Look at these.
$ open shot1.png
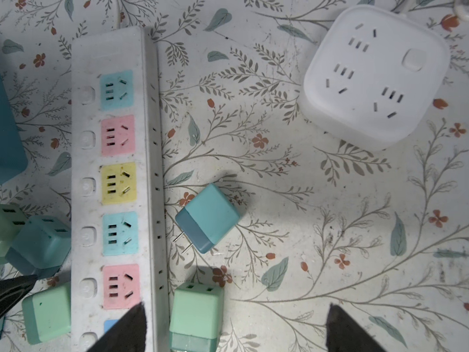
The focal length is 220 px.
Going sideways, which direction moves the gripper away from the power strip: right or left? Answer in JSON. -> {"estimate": "right"}
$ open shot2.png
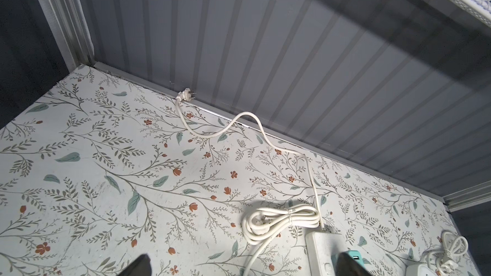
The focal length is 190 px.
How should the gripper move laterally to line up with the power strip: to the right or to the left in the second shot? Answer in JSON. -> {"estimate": "right"}
